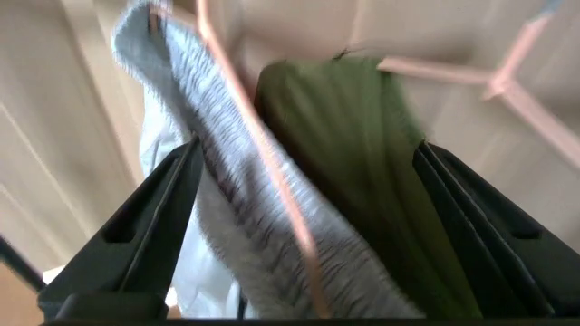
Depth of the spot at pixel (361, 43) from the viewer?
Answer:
About 303 millimeters.
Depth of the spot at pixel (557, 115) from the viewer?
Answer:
About 295 millimeters.
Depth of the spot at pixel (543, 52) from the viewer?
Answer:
About 266 millimeters.
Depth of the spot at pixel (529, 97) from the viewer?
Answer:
About 294 millimeters.
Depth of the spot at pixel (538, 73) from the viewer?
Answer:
About 277 millimeters.
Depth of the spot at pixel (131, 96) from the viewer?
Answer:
About 438 millimeters.
